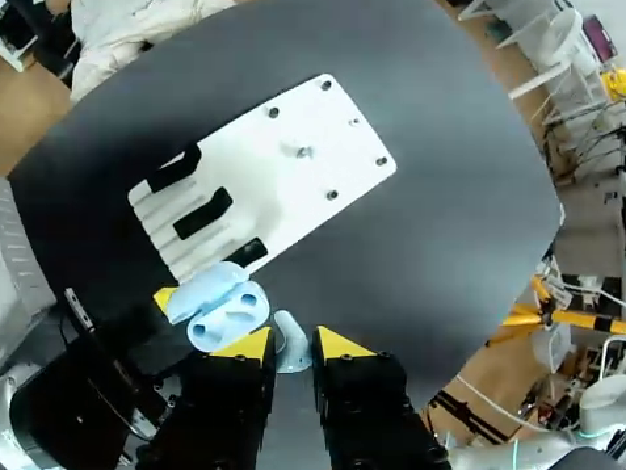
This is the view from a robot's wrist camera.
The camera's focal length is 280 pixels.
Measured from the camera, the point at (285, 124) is 12.3 in away.
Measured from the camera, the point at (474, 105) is 15.4 in away.
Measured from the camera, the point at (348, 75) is 13.4 in away.
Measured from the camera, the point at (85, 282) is 10.2 in away.
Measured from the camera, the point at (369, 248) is 13.2 in away.
